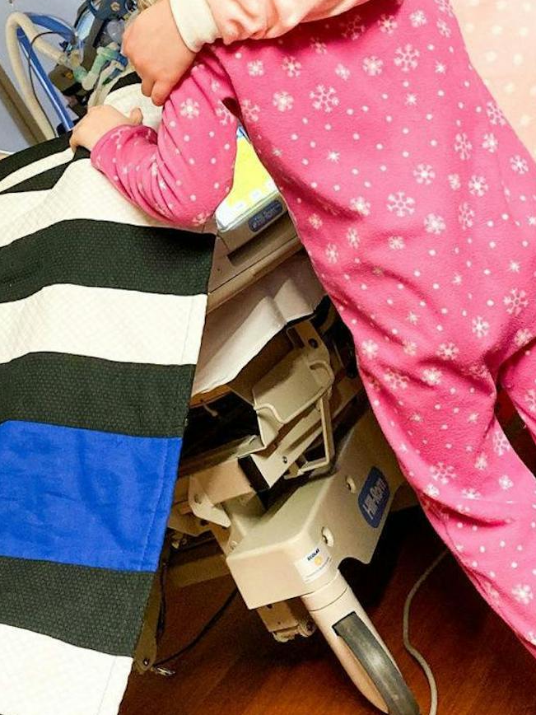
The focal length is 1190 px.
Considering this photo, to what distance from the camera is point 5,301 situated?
5.01 ft

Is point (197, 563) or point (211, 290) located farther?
point (197, 563)

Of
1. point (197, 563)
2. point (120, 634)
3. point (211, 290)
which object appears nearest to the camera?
point (120, 634)

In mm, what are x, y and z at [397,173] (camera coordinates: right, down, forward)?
(134, -192, 1235)

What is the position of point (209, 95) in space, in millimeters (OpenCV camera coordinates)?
(-63, -284, 1264)

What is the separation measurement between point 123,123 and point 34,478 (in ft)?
1.57

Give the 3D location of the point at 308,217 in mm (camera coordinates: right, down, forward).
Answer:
(44, -155, 1302)

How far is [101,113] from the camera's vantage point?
59.9 inches

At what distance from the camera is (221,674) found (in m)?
2.18

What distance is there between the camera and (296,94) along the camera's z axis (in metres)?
1.24

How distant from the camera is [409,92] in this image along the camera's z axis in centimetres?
125

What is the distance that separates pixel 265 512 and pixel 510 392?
54 centimetres

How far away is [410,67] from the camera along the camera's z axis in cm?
125

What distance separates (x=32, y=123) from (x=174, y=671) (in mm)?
3837

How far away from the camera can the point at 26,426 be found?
1.37 m

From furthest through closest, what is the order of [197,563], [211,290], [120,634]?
[197,563] > [211,290] > [120,634]

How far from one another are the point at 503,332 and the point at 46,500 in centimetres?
53

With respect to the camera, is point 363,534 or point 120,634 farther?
point 363,534

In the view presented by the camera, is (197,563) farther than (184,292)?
Yes

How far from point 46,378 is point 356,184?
0.43 metres

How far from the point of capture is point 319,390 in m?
1.75

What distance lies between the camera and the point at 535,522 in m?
1.37

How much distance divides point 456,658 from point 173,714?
1.86 feet
